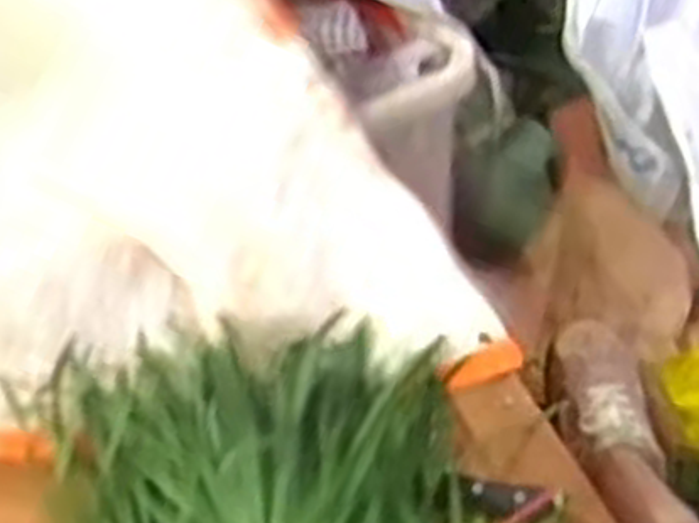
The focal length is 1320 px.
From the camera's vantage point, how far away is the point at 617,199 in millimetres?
1562

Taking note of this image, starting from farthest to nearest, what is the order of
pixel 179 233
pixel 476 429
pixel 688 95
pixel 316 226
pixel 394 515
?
pixel 688 95
pixel 179 233
pixel 316 226
pixel 476 429
pixel 394 515

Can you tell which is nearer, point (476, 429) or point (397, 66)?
point (476, 429)

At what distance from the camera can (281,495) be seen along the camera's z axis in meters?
0.854

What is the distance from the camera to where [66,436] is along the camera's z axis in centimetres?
102.7

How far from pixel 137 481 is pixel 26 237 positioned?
1.420ft

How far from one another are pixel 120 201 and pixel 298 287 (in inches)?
7.19

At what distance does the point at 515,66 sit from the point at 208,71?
61.4 cm

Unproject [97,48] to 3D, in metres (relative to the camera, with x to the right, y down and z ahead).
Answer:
(-0.232, -0.198, 1.267)

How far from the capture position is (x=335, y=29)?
128.3 cm

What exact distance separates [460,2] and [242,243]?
662mm

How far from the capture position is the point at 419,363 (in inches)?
43.14

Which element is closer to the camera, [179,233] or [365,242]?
[365,242]

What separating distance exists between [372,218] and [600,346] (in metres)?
0.312

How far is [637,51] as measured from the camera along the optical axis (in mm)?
1592

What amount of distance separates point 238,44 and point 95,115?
22.3 centimetres

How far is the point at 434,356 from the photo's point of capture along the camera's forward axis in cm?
110.3

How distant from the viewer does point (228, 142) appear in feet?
3.744

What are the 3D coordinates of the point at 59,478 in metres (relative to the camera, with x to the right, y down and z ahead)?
(-0.213, 0.162, 1.014)

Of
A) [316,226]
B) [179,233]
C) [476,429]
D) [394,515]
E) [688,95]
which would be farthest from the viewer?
[688,95]

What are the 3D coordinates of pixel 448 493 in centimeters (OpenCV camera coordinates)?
(7.2, 17.0, 95.8)

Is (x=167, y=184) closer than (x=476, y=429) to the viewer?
No

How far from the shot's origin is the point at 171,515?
93.2cm
